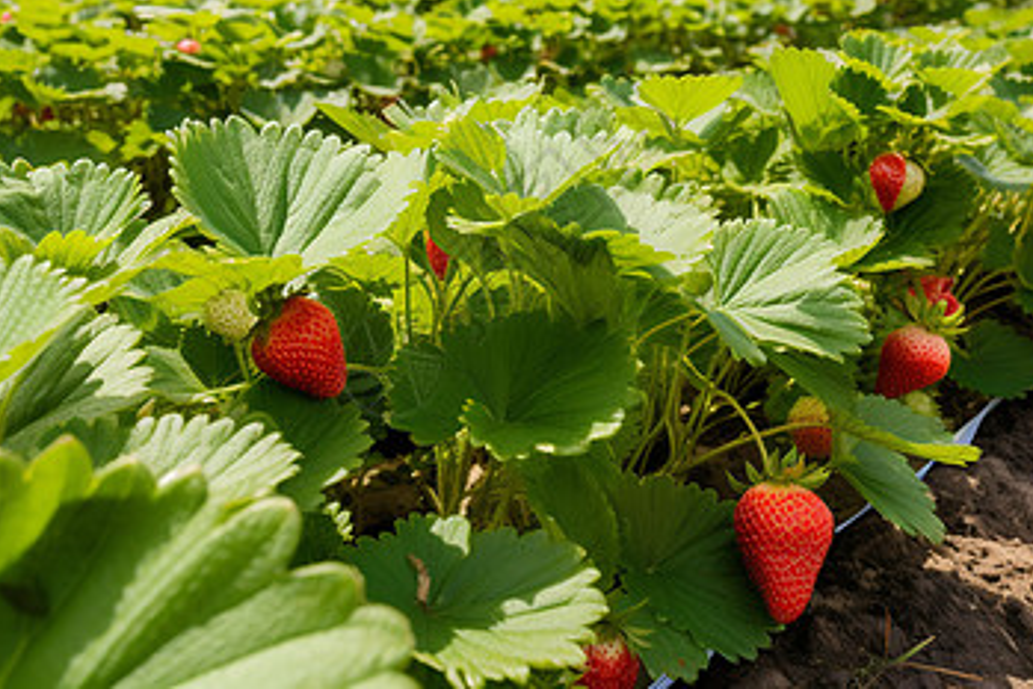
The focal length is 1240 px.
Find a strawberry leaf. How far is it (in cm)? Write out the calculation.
Pixel: (288, 190)
Opposite edges: (173, 172), (404, 205)
Apparent size = √((404 − 173)² + (205 − 172)²) = 233 px
Actual size ≈ 7.0 cm
Depth = focal length × actual size ÷ apparent size = 1240 × 7.0 ÷ 233 = 37.3 cm
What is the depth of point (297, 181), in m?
0.379
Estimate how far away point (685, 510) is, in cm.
44.2
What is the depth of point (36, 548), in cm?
23.9
